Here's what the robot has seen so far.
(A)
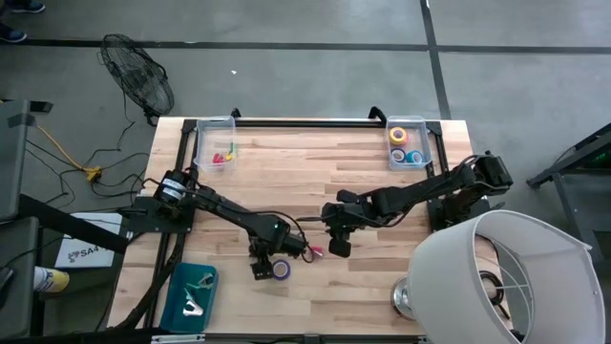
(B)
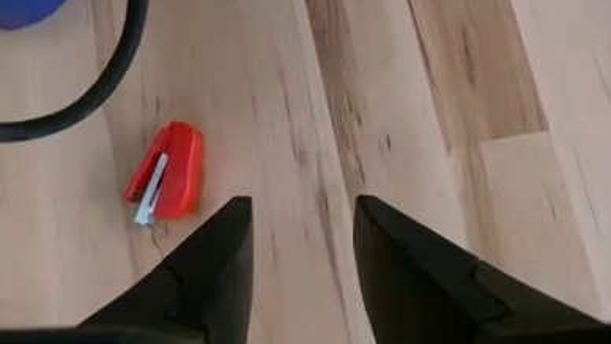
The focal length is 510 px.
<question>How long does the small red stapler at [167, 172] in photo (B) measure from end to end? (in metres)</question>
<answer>0.039</answer>
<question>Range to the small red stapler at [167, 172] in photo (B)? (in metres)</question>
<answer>0.206</answer>
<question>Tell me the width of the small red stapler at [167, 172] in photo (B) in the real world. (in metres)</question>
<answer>0.027</answer>
